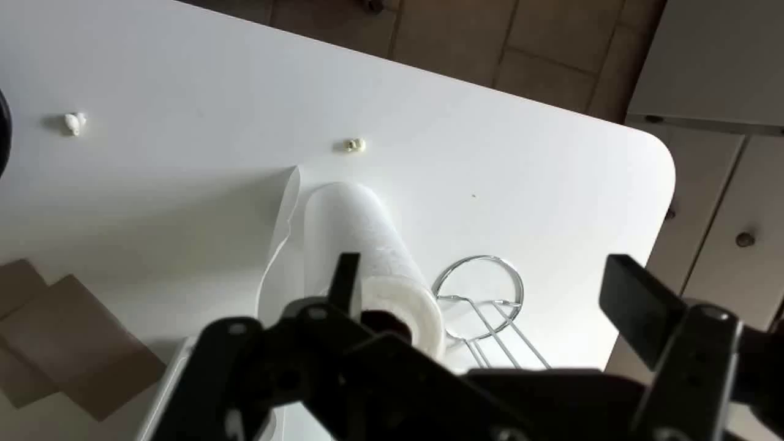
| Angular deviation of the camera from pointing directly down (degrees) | 20 |
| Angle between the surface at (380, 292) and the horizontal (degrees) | 6 |
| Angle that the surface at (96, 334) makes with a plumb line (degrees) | 87 |
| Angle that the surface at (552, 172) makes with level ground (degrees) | 0 |
